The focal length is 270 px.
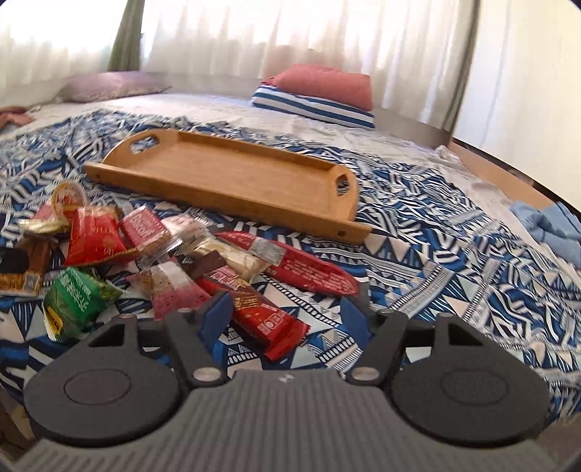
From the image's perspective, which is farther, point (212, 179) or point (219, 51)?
point (219, 51)

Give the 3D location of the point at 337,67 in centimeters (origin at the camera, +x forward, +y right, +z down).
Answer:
(148.8, 31.6, -105.0)

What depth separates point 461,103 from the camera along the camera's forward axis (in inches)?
52.91

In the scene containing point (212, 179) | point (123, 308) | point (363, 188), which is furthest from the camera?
point (363, 188)

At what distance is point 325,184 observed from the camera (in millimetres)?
441

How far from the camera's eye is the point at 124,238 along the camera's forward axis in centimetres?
21.3

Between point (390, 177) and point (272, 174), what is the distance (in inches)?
11.62

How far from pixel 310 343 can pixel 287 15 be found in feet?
6.026

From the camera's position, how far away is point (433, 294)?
242mm

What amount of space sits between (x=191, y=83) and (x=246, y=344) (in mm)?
1867

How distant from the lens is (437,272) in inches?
10.31

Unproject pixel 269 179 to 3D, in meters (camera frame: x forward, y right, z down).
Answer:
(0.405, -0.027, -0.078)

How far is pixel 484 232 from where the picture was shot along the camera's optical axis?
1.471ft

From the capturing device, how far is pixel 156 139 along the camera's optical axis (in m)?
0.435

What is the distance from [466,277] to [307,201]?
22.8 cm

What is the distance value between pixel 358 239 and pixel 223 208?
0.156 m

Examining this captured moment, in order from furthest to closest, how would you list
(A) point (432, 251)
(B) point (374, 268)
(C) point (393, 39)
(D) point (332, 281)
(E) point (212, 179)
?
(C) point (393, 39) > (E) point (212, 179) > (A) point (432, 251) > (B) point (374, 268) > (D) point (332, 281)

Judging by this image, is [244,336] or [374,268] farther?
[374,268]

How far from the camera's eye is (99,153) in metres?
0.378

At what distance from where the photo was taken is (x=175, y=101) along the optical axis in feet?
3.619

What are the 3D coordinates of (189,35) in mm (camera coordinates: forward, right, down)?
(1373, -661, -1311)

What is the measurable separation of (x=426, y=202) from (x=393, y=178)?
0.093 meters

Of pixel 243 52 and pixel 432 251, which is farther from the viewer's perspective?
pixel 243 52
